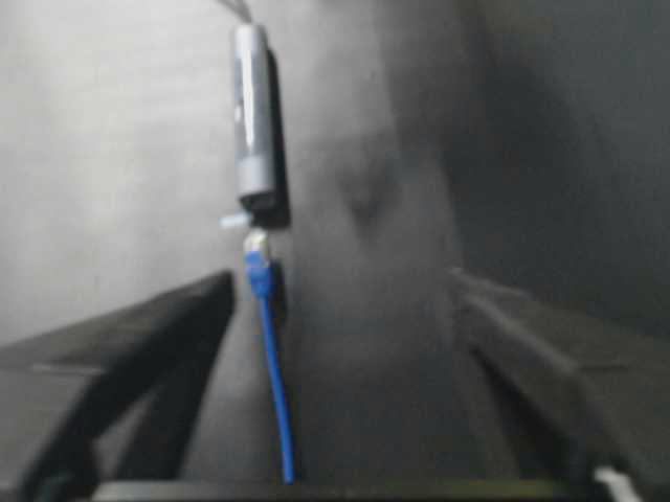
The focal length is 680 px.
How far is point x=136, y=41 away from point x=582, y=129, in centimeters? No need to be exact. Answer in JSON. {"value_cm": 29}
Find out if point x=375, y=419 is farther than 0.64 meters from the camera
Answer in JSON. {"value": false}
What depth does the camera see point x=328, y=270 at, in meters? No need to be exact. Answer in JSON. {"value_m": 0.36}
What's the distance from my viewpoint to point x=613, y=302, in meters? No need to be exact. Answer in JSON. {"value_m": 0.34}
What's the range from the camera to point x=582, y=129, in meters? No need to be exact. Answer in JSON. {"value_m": 0.39}
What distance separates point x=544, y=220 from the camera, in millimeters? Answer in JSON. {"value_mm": 364}
